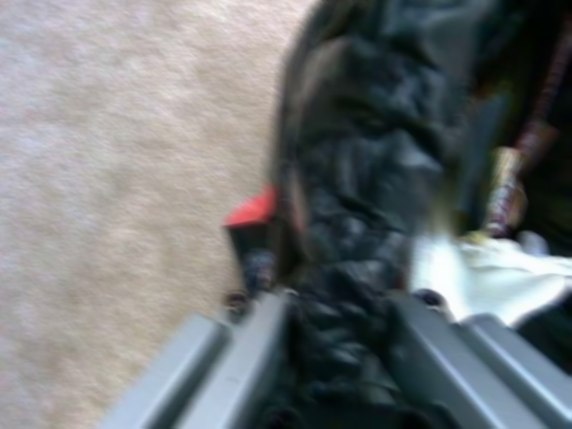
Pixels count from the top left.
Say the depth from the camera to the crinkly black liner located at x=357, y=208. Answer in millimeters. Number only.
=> 65
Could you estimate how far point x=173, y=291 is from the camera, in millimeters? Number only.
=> 298
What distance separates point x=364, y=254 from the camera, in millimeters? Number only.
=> 65
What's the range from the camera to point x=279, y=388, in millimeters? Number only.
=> 84
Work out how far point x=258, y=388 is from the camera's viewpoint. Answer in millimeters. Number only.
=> 70
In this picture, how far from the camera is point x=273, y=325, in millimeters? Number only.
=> 82
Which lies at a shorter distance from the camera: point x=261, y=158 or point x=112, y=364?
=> point x=112, y=364
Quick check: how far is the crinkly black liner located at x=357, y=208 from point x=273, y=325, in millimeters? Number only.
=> 36
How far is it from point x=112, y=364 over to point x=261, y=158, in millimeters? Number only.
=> 220
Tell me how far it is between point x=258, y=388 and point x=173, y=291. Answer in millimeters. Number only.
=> 253
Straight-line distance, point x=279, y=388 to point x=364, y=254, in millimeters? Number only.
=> 41
